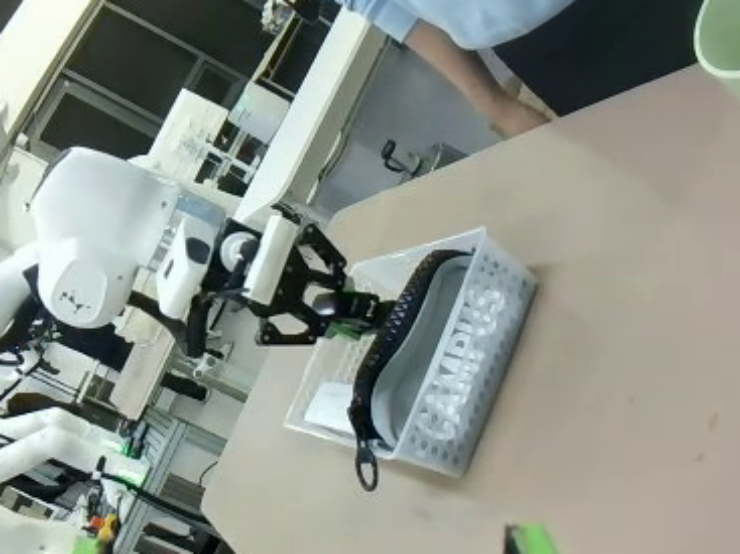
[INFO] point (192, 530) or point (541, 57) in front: point (541, 57)
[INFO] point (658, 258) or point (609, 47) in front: point (658, 258)
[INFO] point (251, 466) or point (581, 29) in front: point (581, 29)
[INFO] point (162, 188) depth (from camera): 66 cm
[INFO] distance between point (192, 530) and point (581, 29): 256 cm
